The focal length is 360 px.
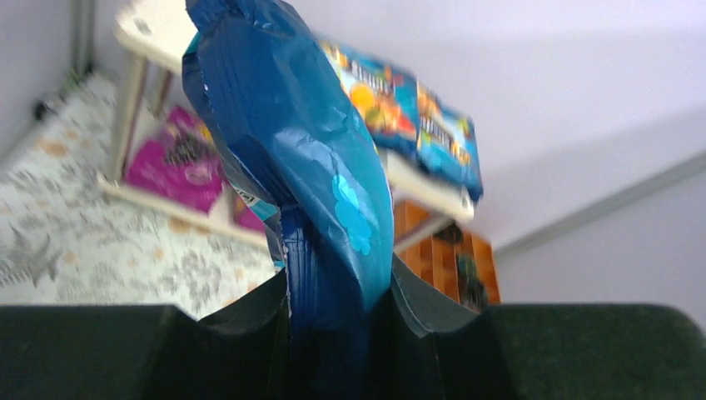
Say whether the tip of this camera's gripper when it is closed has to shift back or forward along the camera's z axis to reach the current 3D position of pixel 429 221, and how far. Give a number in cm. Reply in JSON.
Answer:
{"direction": "forward", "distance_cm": 43.9}

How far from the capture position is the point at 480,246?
1081 millimetres

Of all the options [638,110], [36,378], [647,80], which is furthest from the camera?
[638,110]

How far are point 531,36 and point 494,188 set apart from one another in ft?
1.352

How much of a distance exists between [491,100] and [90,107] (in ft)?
2.487

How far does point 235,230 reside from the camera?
618 millimetres

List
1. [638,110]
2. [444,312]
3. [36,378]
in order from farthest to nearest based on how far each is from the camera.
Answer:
[638,110] → [444,312] → [36,378]

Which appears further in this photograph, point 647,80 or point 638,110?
point 638,110

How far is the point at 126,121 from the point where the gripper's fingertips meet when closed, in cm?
42.2

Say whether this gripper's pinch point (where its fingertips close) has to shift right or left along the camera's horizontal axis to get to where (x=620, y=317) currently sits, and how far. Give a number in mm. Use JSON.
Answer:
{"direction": "right", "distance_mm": 27}

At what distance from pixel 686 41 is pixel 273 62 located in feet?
2.650

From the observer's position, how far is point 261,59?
0.293 ft

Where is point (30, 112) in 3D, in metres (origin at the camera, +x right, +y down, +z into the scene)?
(-0.544, -0.152, 0.594)

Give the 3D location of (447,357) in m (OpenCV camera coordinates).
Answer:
(0.012, 0.021, 0.048)

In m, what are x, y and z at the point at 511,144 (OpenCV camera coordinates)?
(0.355, -0.134, 0.807)

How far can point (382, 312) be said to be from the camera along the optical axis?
0.096 m

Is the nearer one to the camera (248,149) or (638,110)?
(248,149)

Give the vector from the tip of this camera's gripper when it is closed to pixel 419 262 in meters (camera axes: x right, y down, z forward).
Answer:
(0.164, 0.127, 0.753)

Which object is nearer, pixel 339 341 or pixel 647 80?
pixel 339 341

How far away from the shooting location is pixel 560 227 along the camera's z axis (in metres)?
1.013

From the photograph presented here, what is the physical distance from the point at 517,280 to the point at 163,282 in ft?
3.134

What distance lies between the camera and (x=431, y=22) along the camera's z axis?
59.8 cm

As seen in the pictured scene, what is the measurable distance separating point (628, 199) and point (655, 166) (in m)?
0.099

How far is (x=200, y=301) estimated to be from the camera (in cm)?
59.2

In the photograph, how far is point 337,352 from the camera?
9.3 centimetres

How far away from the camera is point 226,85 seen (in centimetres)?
8.8

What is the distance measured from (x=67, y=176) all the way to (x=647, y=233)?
1.192 m
